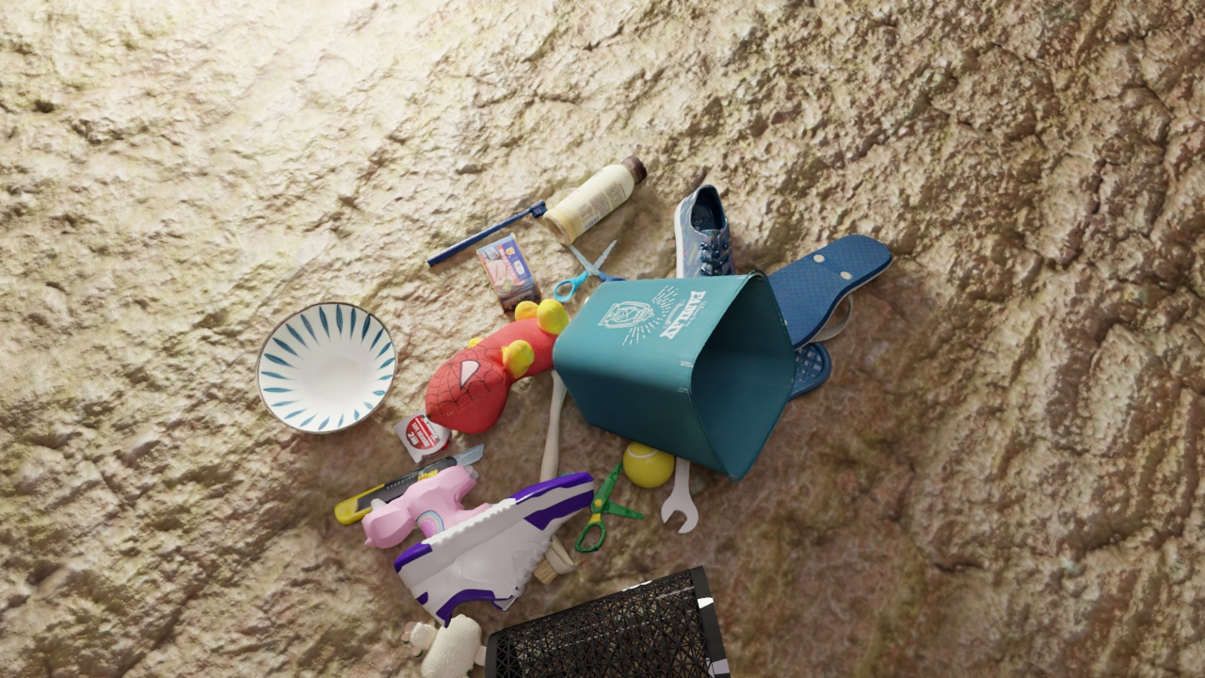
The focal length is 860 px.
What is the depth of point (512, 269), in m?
1.162
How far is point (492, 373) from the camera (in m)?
1.055
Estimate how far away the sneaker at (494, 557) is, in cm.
98.4
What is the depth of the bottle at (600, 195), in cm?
123.3
